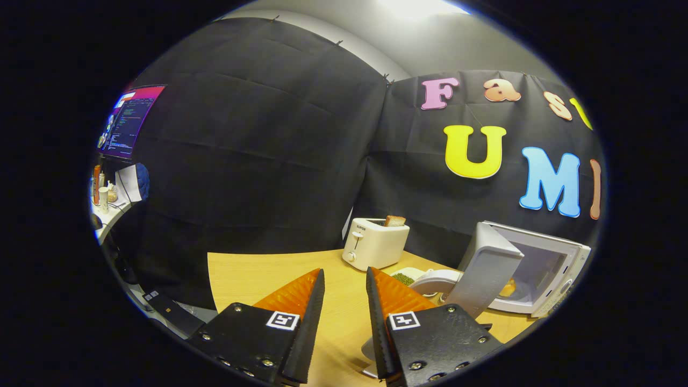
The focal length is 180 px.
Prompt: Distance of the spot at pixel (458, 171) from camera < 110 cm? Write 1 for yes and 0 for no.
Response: 1

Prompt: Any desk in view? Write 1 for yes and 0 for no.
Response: 1

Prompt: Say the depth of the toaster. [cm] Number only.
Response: 43.5

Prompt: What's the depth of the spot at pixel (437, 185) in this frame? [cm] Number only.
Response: 68.6

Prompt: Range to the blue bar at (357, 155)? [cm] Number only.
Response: blue bar not found

